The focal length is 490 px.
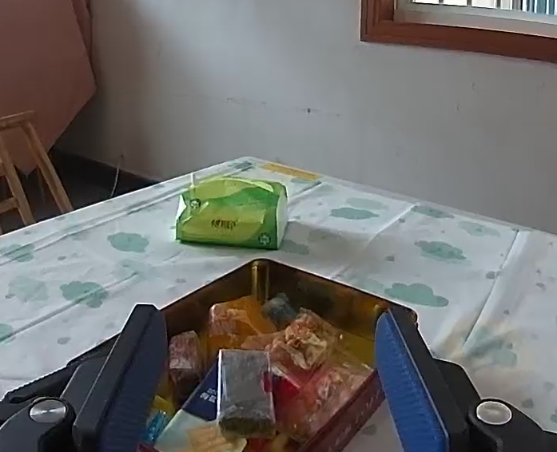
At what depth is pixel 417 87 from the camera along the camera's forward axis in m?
1.370

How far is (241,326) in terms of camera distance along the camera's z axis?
0.414 metres

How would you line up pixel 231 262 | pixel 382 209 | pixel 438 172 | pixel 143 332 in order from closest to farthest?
pixel 143 332
pixel 231 262
pixel 382 209
pixel 438 172

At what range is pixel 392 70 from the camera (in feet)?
4.606

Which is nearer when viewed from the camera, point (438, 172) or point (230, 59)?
point (438, 172)

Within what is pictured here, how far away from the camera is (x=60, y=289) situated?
0.516m

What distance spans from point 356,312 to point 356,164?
1.183 m

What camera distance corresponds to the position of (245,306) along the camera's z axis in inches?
17.32

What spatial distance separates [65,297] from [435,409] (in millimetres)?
492

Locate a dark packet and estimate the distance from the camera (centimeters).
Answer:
[244, 386], 31.6 centimeters

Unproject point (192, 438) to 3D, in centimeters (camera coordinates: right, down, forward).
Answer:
(-5.8, 14.5, 30.9)

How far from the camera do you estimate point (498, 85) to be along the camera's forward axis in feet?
3.988

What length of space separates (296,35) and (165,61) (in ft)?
2.315

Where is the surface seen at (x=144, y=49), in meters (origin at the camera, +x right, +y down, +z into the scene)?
(-0.611, -0.798, 2.076)

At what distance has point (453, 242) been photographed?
64.0 centimetres

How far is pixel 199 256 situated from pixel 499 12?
124.1 cm

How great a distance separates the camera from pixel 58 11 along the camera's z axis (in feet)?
6.906

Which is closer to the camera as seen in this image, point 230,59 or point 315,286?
point 315,286
